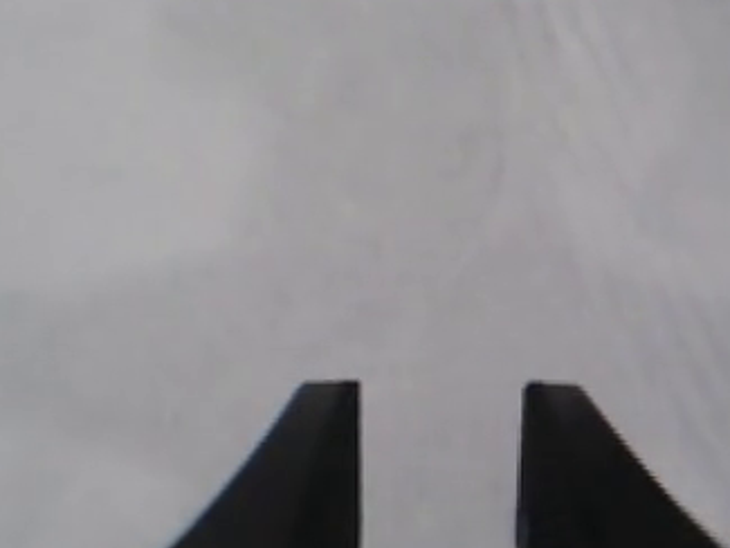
**I want to know how far pixel <686, 463> is from pixel <227, 308>. (Unit: inches) Reply in plain English.**
Looks like 4.3 inches.

**Work out how far pixel <686, 463> is from the camera's viewpoint. (Unit: inches) Reply in plain English.**
Around 9.9 inches.

**what depth is pixel <391, 299> at
(Unit: inches) Reply in plain English.**
The depth is 10.3 inches.

**what's the real distance pixel <391, 299> to pixel <315, 102>
(Unit: inches) Reply in plain English.**
Roughly 2.1 inches in a straight line.

**Please tell me the depth of pixel <315, 102> as seen from the camera. (Unit: inches) Reply in plain English.**
That's 10.8 inches.

**what is distance of pixel <708, 149> to the camera
(Unit: inches) Reply in plain English.**
Its depth is about 10.6 inches.

